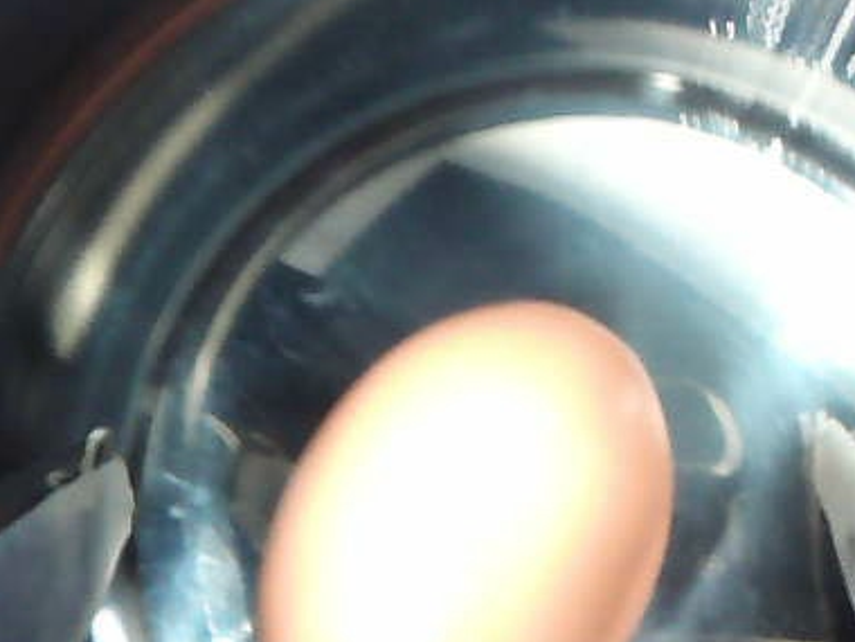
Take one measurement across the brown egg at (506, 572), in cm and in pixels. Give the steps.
Actual size ~ 3.9 cm
Edge pixels: (297, 468), (629, 634)
Size in pixels = sqrt((629 - 297)**2 + (634 - 468)**2) = 371 px
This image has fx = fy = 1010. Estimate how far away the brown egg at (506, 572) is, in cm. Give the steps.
Depth = focal length * actual size / size in pixels = 1010 * 3.9 / 371 = 10.6 cm
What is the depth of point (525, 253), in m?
0.159
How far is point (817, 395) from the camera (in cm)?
15.7
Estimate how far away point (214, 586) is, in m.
0.151
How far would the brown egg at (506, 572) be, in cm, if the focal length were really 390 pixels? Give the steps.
Depth = focal length * actual size / size in pixels = 390 * 3.9 / 371 = 4.1 cm
